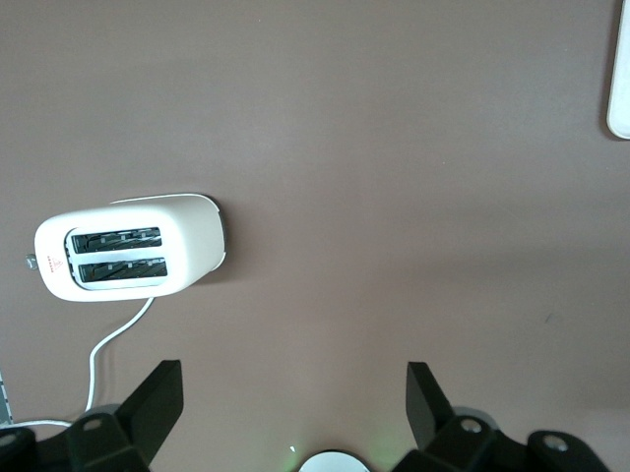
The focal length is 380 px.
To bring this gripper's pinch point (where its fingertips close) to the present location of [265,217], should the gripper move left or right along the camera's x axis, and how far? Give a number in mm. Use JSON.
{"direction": "left", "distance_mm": 78}

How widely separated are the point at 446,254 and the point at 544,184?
18.5 cm

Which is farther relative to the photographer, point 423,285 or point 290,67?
point 423,285

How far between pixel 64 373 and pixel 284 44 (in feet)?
2.386

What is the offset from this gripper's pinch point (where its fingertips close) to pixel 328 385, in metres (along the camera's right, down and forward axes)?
(0.029, 0.203, 0.527)

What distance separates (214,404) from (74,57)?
2.132ft

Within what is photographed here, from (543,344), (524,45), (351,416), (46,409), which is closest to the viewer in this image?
(524,45)

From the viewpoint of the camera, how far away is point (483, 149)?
1.942ft

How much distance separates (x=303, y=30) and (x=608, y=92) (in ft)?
1.527

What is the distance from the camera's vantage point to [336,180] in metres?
0.620

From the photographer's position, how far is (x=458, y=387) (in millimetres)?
672

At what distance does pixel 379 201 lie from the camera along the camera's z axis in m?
0.620

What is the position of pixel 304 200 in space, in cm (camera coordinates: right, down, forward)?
(-2.2, -6.6, 63.0)

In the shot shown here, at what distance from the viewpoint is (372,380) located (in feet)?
2.236

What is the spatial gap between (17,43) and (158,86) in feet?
0.798

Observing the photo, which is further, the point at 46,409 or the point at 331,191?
the point at 46,409

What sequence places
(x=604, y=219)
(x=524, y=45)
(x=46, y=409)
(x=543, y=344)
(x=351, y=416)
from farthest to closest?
(x=46, y=409) > (x=351, y=416) > (x=543, y=344) > (x=604, y=219) > (x=524, y=45)

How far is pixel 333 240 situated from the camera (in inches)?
25.17

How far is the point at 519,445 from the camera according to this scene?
0.342 ft

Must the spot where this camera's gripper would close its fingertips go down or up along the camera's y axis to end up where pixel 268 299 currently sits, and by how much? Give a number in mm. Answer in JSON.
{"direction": "down", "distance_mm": 41}

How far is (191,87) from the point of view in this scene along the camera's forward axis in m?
0.610

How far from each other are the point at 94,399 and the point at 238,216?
0.472 meters

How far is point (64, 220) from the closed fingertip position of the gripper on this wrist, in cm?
48.4

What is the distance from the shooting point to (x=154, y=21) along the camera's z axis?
594 mm

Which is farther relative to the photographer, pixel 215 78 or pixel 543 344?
pixel 543 344

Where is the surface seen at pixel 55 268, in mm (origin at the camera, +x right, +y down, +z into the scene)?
(-357, 39, 515)

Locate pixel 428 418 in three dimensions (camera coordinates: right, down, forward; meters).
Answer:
(0.035, 0.056, 0.119)
